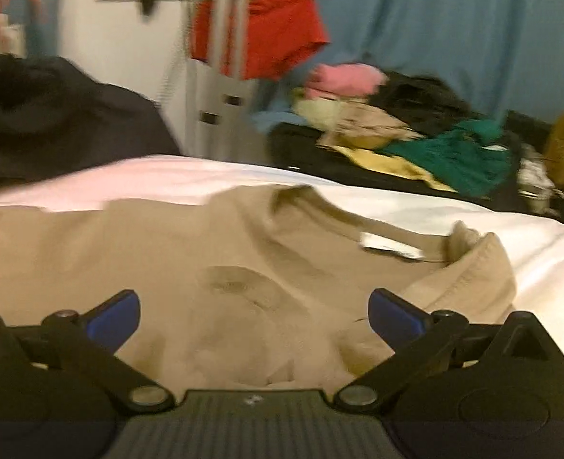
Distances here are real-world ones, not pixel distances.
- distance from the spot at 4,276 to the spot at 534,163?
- approximately 147.3 cm
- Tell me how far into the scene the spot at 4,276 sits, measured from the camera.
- approximately 19.2 cm
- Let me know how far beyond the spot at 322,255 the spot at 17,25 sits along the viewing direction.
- approximately 71.0 cm
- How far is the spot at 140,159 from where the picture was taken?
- approximately 37.6 cm
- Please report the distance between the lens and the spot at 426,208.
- approximately 40.0 cm
